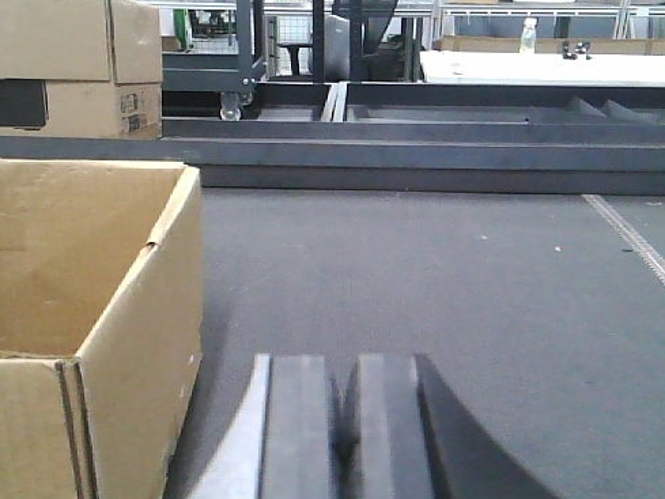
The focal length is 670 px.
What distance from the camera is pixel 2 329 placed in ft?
2.053

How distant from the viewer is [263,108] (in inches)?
73.19

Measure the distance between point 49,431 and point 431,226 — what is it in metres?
0.669

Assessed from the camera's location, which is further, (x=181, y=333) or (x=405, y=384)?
(x=181, y=333)

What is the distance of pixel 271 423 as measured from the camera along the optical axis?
0.091 meters

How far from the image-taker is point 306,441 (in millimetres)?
87

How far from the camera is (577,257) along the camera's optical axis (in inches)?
32.68

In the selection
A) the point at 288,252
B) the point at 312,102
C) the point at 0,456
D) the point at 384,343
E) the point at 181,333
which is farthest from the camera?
the point at 312,102

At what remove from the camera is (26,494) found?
32.0cm

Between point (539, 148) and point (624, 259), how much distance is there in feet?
0.784

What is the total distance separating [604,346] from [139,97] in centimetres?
82.9

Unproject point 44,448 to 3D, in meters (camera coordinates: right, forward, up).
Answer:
(-0.130, 0.310, -0.089)

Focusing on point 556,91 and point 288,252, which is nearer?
point 288,252

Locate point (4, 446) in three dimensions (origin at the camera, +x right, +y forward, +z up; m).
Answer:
(-0.147, 0.309, -0.088)

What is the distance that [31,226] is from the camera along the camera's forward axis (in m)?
0.599

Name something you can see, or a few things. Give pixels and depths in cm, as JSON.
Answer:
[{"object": "carton", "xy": [50, 321], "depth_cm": 63.4}]

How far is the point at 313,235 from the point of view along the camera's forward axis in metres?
0.883

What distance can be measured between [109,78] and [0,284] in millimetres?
507
